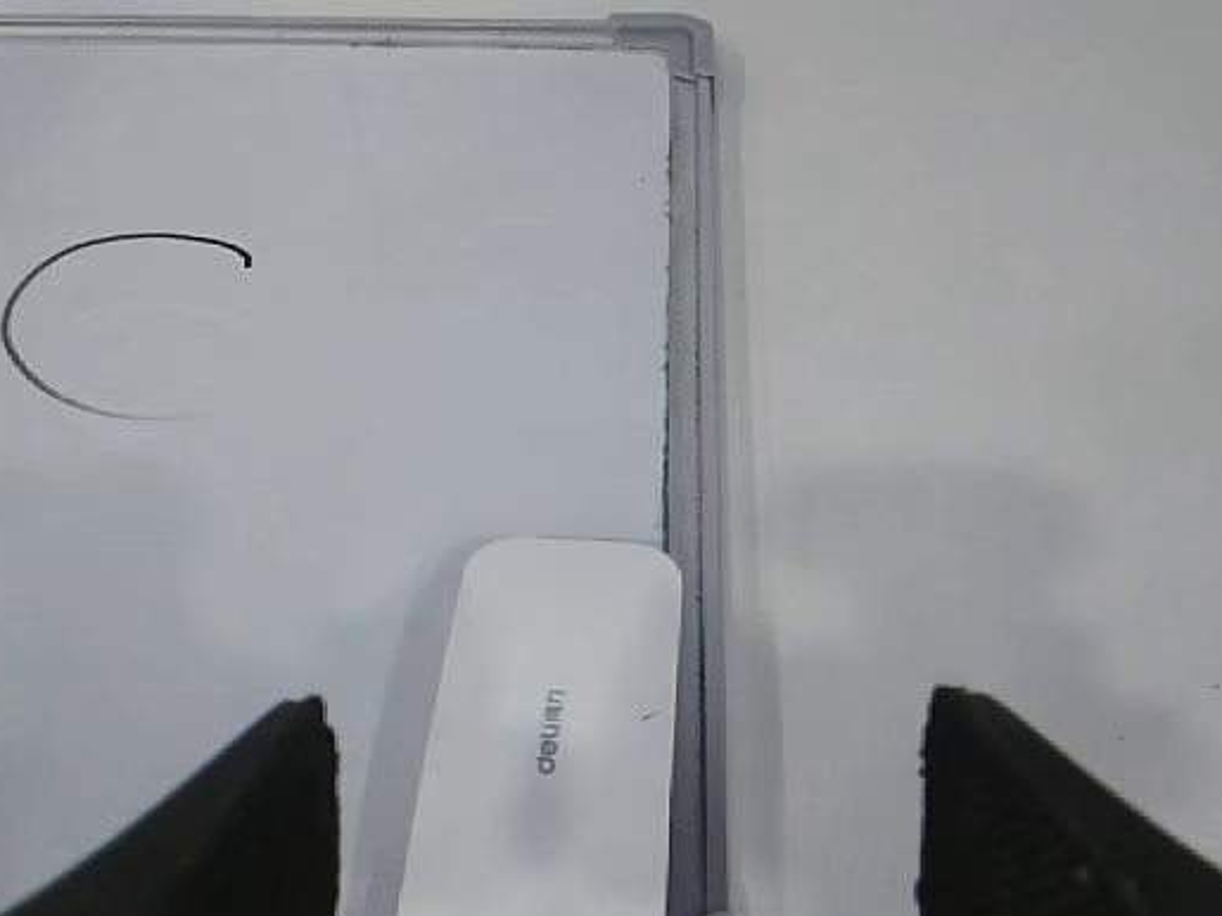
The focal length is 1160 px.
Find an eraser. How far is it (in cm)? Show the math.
Pixel: (539, 786)
Endpoints: (418, 781), (669, 796)
Span in the image = √((669 − 418)² + (796 − 781)²) = 251 px
True span ≈ 6.0 cm
Distance from the camera = focal length × true span ÷ span in the image = 1160 × 6.0 ÷ 251 = 27.7 cm
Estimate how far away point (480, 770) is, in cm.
28.0
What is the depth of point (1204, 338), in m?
0.41
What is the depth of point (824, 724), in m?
0.33
